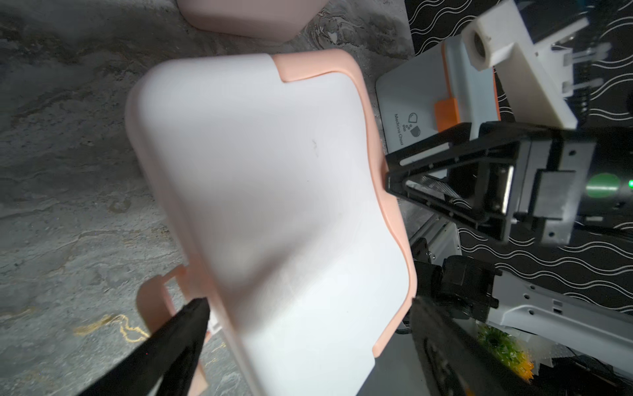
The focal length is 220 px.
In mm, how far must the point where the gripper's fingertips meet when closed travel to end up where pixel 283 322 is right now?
29

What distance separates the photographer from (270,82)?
11.7cm

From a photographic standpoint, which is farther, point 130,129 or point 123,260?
point 123,260

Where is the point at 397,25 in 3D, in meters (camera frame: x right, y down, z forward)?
(0.198, -0.349, 0.508)

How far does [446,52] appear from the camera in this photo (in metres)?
0.332

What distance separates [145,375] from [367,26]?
1.737ft

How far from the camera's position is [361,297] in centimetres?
15.3

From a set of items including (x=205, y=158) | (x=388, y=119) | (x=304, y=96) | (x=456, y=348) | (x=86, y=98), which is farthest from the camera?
(x=388, y=119)

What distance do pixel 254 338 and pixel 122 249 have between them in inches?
6.46

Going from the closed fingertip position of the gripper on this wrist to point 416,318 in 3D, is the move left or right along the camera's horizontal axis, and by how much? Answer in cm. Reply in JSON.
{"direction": "right", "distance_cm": 4.5}

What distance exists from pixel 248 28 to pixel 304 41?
0.104 m

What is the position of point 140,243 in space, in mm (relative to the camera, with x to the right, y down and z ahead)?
(-156, 47, 201)

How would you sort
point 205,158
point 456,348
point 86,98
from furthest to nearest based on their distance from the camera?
1. point 86,98
2. point 205,158
3. point 456,348

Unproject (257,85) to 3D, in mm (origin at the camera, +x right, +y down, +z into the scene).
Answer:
(-27, -49, 112)

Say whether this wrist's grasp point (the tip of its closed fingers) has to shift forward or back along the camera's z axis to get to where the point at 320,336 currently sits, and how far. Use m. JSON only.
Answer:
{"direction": "forward", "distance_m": 0.034}

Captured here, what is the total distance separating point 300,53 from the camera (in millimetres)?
133

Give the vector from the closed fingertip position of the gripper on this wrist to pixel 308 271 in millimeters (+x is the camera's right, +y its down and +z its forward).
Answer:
(-2, -6, 31)

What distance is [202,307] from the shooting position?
0.094 m

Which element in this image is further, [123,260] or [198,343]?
[123,260]

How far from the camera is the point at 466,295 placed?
35.3 centimetres

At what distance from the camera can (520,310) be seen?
30.8 cm

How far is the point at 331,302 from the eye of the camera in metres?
0.136

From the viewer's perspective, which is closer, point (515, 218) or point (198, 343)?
point (198, 343)

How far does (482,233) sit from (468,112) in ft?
0.814

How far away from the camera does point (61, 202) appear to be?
17.2 centimetres

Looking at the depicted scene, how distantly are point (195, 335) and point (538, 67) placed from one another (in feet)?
0.731

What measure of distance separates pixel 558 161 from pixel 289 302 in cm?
17.5
